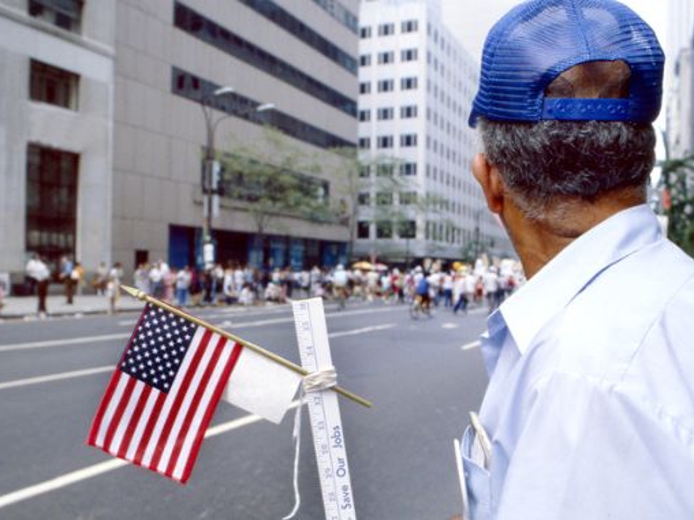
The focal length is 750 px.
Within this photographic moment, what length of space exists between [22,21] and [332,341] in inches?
802

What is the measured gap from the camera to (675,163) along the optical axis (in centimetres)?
3329

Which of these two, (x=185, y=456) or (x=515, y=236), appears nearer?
(x=515, y=236)

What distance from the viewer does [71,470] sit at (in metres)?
5.52

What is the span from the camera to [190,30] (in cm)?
4044

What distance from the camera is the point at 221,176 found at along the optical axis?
4305 cm

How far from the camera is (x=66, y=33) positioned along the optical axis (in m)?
30.3

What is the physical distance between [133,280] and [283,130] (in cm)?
1908

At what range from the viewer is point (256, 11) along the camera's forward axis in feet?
152

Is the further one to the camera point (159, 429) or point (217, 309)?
point (217, 309)

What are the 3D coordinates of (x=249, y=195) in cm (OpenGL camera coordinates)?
(-575, 377, -4422)

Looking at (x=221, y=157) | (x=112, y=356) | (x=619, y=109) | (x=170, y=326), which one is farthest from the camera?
(x=221, y=157)

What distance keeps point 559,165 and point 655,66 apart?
0.23 m

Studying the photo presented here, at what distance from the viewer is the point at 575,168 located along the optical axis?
1317mm

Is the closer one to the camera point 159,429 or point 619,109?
point 619,109

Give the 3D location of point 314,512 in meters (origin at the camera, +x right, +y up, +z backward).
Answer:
(-0.21, -1.64, -4.88)

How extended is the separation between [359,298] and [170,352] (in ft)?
126

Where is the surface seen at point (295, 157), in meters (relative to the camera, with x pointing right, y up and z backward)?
(-2.94, 5.87, -43.16)

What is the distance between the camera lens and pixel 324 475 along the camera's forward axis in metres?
1.95

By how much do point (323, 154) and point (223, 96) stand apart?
477 inches

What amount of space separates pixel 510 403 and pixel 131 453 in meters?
1.68

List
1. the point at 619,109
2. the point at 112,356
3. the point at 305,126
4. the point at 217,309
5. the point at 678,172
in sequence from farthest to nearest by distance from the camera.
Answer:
the point at 305,126 > the point at 678,172 > the point at 217,309 > the point at 112,356 > the point at 619,109

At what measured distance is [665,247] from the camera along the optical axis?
1236 millimetres
